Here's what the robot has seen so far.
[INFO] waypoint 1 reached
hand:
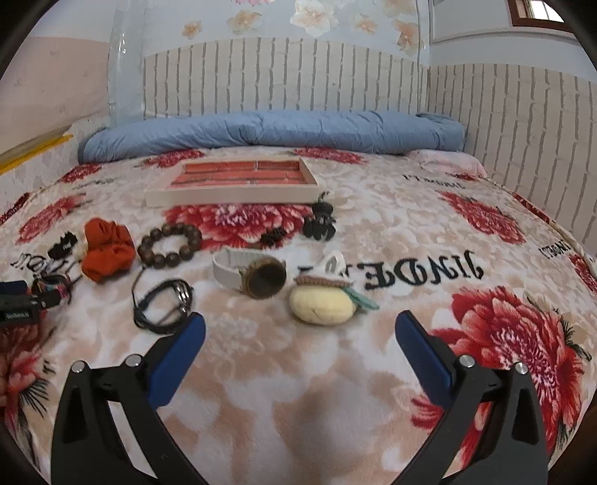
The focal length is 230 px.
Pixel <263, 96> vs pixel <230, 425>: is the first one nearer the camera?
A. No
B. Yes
A
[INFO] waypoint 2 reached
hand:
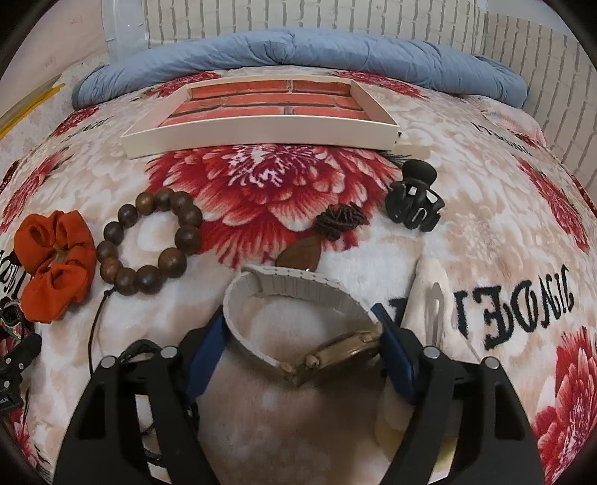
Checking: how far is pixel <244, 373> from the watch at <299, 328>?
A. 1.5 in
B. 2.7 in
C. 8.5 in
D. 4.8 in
A
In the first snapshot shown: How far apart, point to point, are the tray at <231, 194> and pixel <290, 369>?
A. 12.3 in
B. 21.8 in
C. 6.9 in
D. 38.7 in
A
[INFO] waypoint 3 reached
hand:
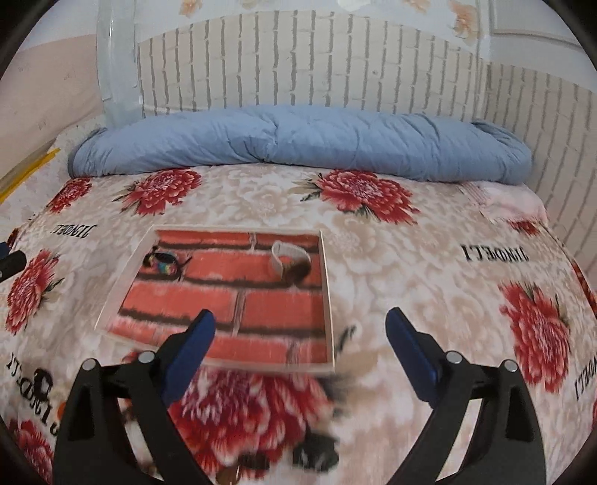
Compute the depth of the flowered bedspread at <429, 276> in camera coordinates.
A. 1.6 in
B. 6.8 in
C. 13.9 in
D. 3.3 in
C
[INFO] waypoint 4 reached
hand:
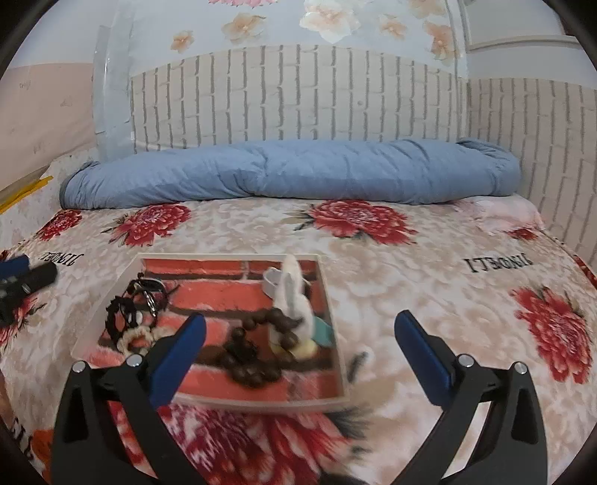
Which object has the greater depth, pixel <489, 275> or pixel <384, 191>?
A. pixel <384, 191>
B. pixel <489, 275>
A
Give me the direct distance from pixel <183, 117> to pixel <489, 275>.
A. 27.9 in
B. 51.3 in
B
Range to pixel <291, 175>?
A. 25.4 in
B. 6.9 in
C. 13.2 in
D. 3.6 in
A
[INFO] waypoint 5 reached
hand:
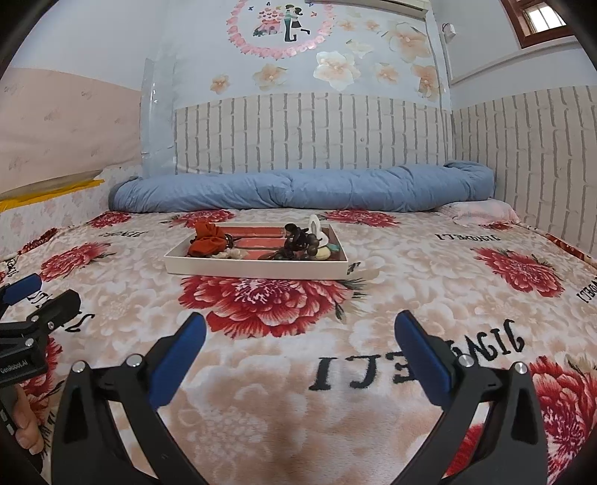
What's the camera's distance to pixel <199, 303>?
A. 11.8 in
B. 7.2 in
A
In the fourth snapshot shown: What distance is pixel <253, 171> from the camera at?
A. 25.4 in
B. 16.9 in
A
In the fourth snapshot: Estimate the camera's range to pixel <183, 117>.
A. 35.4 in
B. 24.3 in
A
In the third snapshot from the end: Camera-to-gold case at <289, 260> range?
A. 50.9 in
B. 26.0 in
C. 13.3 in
C
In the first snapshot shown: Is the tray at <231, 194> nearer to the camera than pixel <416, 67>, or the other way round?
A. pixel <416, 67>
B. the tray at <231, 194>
B
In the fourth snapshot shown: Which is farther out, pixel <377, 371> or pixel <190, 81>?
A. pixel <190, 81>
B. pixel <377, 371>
A
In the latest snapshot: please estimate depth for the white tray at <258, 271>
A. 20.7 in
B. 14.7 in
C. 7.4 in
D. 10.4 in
B
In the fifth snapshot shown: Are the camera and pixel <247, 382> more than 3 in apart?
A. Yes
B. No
A
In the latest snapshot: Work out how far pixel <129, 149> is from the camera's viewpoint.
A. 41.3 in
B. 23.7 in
A
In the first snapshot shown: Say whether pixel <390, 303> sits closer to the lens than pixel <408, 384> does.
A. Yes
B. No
B
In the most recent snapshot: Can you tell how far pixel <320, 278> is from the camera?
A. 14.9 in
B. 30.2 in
A
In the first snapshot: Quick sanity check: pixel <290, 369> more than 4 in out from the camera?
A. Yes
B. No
A
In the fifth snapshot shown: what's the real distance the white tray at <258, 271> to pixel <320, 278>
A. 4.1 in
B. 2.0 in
A
